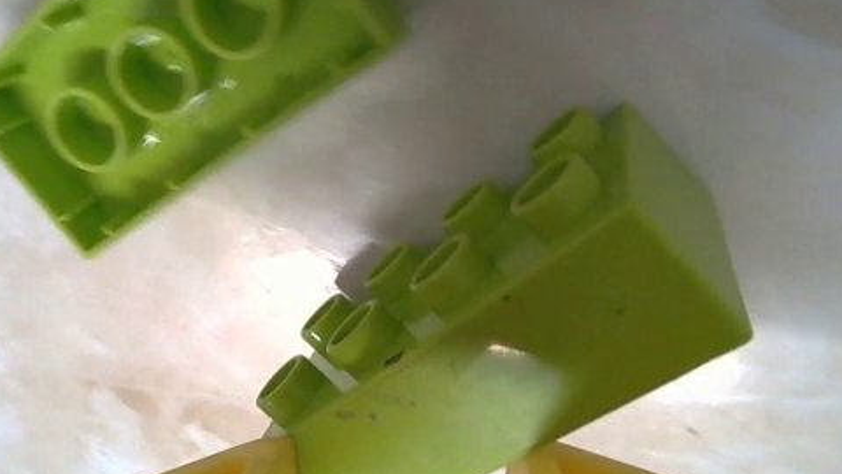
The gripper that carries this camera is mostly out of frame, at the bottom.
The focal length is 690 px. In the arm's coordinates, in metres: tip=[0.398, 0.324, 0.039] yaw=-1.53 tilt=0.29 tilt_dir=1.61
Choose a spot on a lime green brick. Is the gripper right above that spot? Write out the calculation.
Lime green brick: at (539, 325)
Spot straight below the gripper: (404, 470)
Error right in the image ≈ 0.016 m
Error up in the image ≈ 0.026 m
Image right, in the arm's axes = (cos(yaw), sin(yaw)) = (cos(-1.53), sin(-1.53)) = (0.041, -0.999)
Image up, in the arm's axes = (-sin(yaw), cos(yaw)) = (0.999, 0.041)
Move = error right * image right + error up * image up = 0.016 * (0.041, -0.999) + 0.026 * (0.999, 0.041) = (0.027, -0.015) m
Target = tip + move = (0.398, 0.324) + (0.027, -0.015) = (0.425, 0.309) m
Distance to move = sqrt(0.027^2 + (-0.015)^2) = 0.031 m
Lined up (within 0.02 m)? 0.031 >= 0.02, so no
